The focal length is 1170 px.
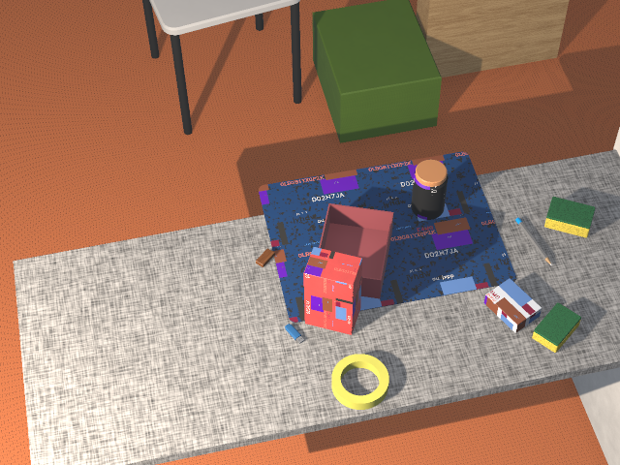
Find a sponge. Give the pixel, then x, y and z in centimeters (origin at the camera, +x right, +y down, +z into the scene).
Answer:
[570,217], at (54.7, -3.2, 246.2)

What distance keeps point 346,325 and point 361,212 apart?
0.890ft

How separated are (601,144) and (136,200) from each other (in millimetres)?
1487

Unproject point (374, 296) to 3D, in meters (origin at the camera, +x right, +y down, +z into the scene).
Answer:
(0.131, 0.131, 2.382)

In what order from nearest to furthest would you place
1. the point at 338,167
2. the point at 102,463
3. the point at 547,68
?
1. the point at 102,463
2. the point at 338,167
3. the point at 547,68

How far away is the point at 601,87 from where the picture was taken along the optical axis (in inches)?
153.66

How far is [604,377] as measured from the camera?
2.965 metres

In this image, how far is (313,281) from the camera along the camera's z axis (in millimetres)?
2224

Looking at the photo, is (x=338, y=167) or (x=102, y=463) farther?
(x=338, y=167)

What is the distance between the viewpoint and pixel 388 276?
7.935 ft

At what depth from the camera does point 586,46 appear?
402.6 centimetres

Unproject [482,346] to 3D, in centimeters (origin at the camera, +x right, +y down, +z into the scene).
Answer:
(34.2, 22.5, 231.4)

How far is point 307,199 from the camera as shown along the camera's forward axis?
8.361ft

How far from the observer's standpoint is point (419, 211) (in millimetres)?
2489

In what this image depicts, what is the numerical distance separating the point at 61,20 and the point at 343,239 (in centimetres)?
206.2

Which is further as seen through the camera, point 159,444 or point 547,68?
point 547,68

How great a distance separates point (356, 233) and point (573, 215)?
18.05 inches

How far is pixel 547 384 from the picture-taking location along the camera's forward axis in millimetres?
3210
